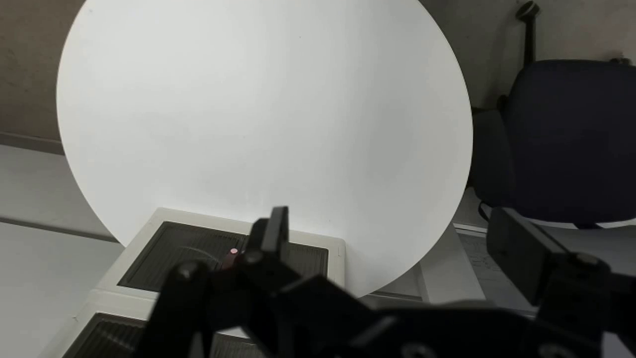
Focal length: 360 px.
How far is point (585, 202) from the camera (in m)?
1.067
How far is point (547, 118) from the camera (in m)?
1.036
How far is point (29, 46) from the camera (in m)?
1.396
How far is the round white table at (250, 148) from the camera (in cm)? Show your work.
Real size ≈ 92.8 cm
Opposite edges: (64, 148), (471, 148)
Size in the image = 471 - 64 = 407 px
Depth = focal length × real size / size in the image = 360 × 92.8 / 407 = 82.1 cm
